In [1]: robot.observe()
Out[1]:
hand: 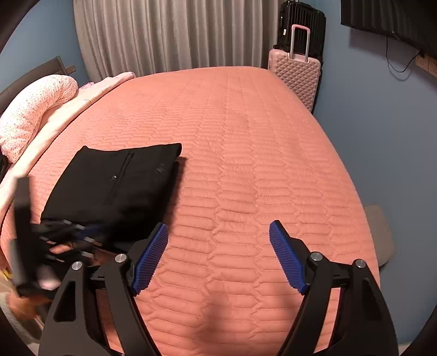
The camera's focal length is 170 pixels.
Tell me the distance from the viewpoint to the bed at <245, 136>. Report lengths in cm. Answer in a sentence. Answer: I'd estimate 37.6 cm.
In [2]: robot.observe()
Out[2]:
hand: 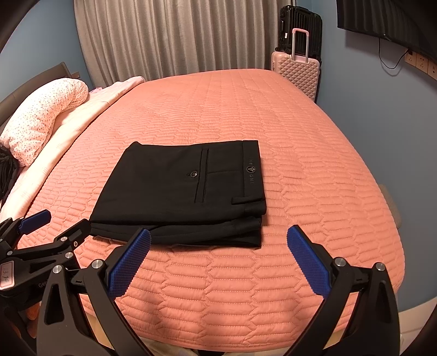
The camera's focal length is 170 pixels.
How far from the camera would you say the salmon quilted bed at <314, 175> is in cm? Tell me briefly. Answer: 31.0 cm or so.
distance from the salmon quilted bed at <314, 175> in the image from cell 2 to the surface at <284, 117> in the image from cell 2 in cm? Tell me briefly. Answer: Estimated: 26.2 cm.
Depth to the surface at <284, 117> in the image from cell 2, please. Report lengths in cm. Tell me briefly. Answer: 48.8 cm from the camera.
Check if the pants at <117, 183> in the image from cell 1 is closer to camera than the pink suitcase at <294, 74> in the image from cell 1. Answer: yes
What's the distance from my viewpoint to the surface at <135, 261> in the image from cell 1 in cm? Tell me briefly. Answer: Looks like 7.2 cm.
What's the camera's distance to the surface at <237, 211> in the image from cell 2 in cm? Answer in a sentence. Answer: The depth is 24.4 cm.
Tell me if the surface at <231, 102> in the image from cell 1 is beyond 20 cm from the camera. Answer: yes
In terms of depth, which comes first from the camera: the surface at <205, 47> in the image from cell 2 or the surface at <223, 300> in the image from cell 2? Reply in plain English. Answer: Should be the surface at <223, 300> in the image from cell 2.
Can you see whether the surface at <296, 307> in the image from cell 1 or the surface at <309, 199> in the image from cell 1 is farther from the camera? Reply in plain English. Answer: The surface at <309, 199> in the image from cell 1, by depth.
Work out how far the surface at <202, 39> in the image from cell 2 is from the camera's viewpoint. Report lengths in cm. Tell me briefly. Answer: Estimated at 111.0 cm.
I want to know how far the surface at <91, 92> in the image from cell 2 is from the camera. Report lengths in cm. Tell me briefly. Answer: 101.5 cm, roughly.
